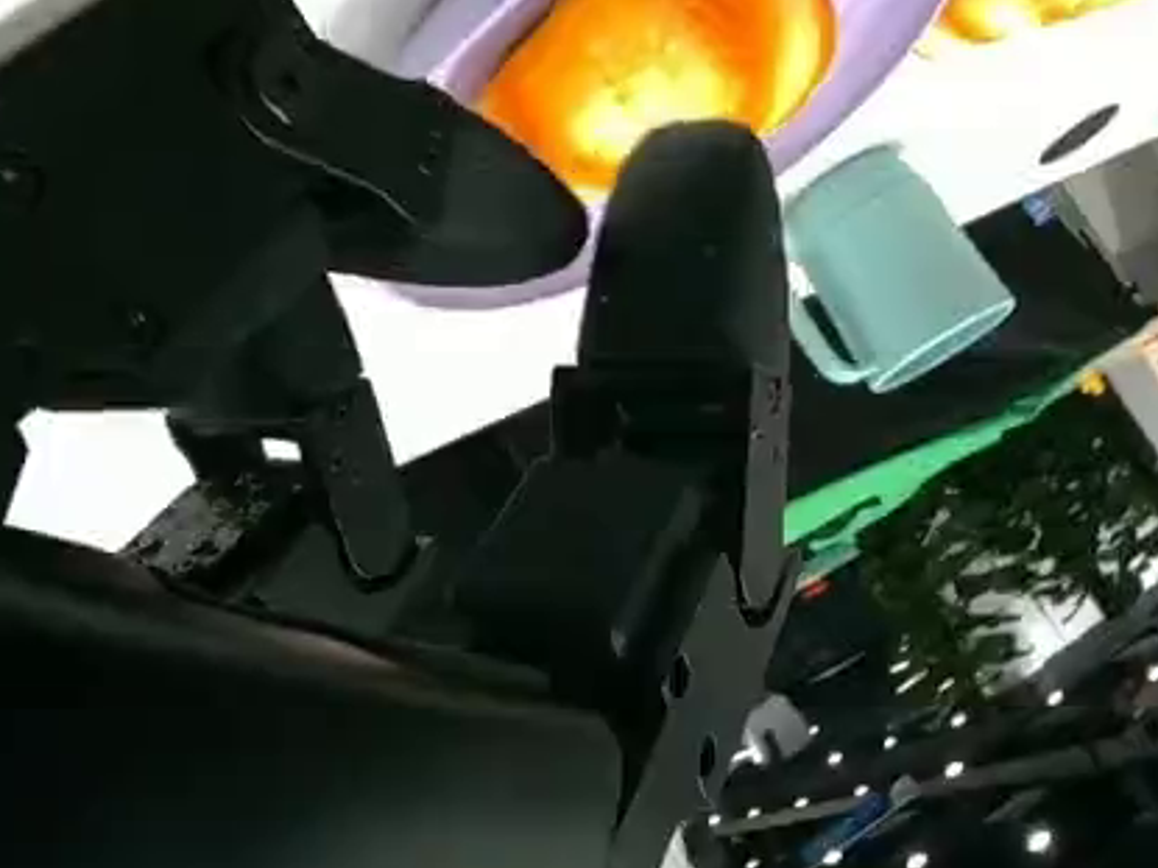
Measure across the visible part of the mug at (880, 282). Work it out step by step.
Physical size ≈ 10.9 cm
Edges: (813, 181), (937, 367)
Size in the image = sqrt((937 - 813)^2 + (367 - 181)^2) = 224 px
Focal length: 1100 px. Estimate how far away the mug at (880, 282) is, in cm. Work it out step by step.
Depth = focal length * physical size / size in the image = 1100 * 10.9 / 224 = 53.5 cm
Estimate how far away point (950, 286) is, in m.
0.49
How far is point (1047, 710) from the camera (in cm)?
469.9
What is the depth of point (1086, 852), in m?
4.57
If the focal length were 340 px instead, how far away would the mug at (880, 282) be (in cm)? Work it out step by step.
Depth = focal length * physical size / size in the image = 340 * 10.9 / 224 = 16.5 cm
